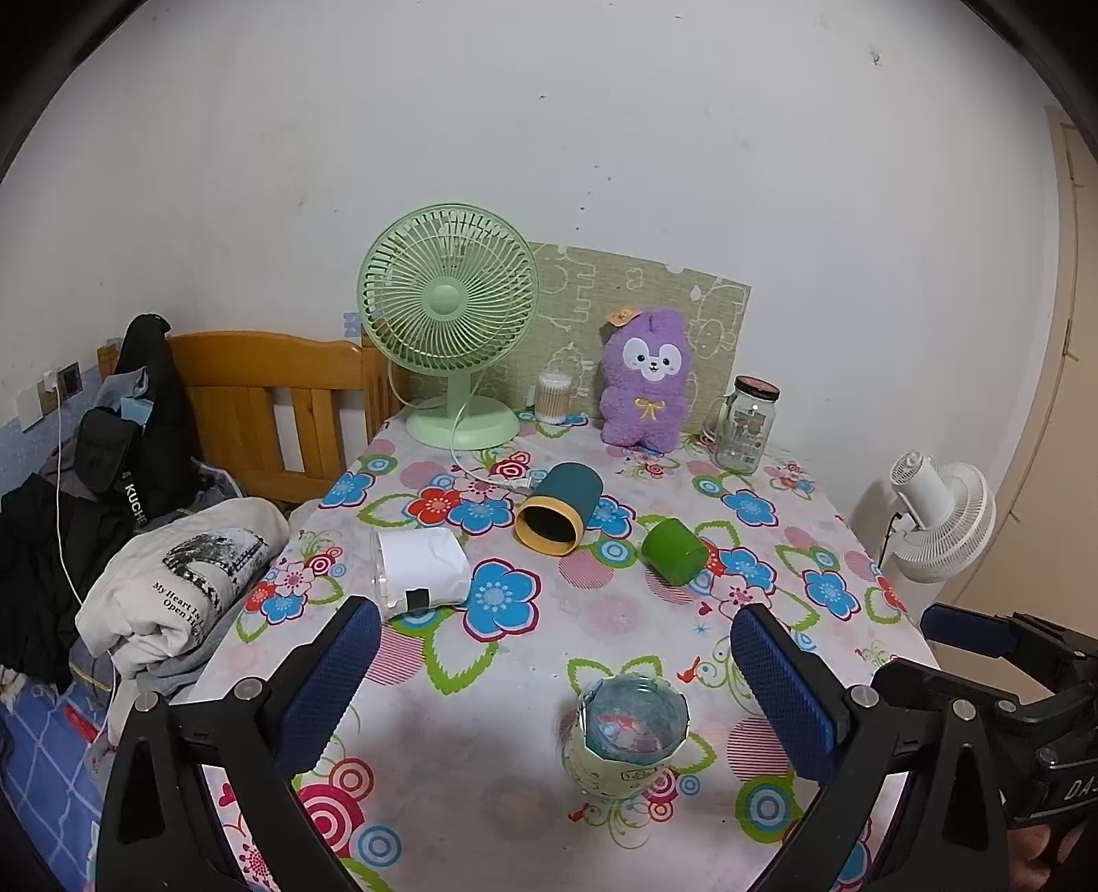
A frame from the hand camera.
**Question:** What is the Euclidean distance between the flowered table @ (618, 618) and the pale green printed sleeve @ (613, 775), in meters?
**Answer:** 0.171 m

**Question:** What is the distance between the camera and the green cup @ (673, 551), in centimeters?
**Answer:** 37.6 cm

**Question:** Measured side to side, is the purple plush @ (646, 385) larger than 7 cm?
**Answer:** yes

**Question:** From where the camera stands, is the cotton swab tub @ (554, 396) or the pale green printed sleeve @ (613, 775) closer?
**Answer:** the pale green printed sleeve

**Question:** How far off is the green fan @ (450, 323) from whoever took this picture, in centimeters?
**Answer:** 45.1 cm

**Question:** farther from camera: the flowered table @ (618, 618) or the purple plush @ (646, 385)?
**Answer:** the purple plush

